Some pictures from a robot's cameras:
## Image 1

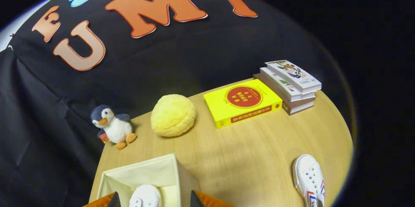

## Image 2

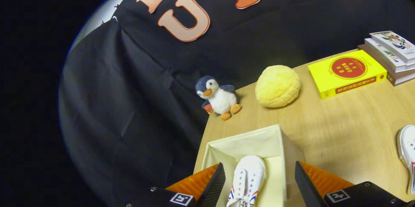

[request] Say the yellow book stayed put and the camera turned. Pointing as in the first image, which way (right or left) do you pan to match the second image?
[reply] left
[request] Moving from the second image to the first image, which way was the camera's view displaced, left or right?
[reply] right
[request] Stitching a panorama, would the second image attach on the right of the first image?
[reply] no
